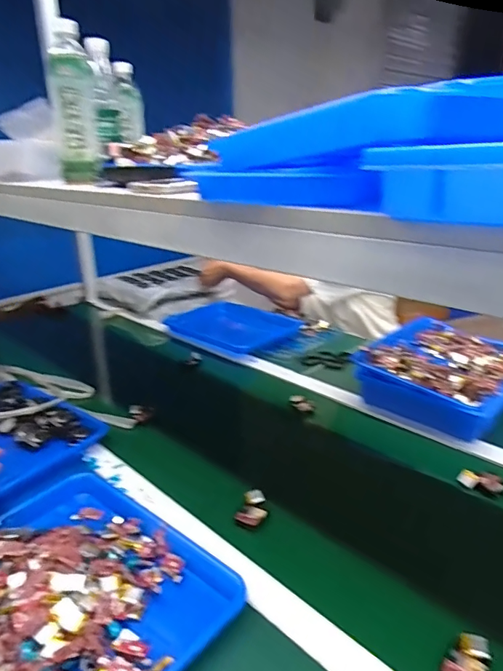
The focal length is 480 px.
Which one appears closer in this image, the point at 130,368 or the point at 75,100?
the point at 75,100

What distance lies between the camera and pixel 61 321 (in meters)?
1.451

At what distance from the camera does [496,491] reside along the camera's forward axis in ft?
2.171

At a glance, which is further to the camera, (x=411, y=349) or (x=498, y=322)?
(x=498, y=322)

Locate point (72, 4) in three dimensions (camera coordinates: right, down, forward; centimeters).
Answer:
(-49.4, -91.1, 131.0)

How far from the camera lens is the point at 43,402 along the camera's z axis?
86.0 cm

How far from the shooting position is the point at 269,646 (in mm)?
494

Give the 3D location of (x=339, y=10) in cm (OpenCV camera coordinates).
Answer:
(43.9, -161.5, 236.5)

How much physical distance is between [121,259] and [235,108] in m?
1.119

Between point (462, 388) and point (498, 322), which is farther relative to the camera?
point (498, 322)

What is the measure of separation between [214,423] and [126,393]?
0.583m

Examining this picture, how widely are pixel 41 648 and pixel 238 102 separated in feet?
7.756

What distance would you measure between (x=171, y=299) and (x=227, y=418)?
45.8 centimetres

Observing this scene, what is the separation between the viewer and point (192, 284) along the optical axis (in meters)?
1.416

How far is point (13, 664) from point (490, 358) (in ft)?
2.928

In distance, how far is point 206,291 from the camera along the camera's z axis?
1439 mm

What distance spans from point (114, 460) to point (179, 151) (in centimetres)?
47.4

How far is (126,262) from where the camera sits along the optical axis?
1.728m

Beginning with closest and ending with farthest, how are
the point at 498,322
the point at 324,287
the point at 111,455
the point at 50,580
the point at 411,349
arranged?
the point at 50,580
the point at 111,455
the point at 411,349
the point at 324,287
the point at 498,322

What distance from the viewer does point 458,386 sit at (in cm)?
80.3

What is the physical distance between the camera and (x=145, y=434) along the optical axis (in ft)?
2.866

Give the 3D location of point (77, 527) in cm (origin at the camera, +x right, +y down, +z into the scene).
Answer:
(-21.8, 24.0, 59.6)

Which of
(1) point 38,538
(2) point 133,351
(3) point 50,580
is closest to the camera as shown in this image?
(3) point 50,580
